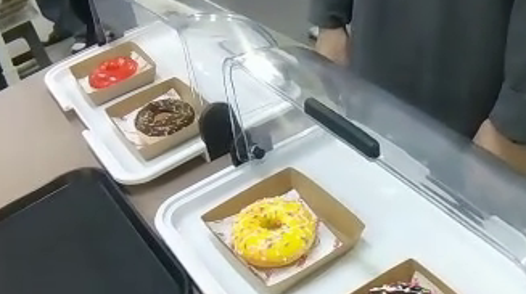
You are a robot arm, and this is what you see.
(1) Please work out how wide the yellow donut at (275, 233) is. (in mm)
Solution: Looks like 98 mm.
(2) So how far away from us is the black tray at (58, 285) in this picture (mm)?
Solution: I'd estimate 638 mm.
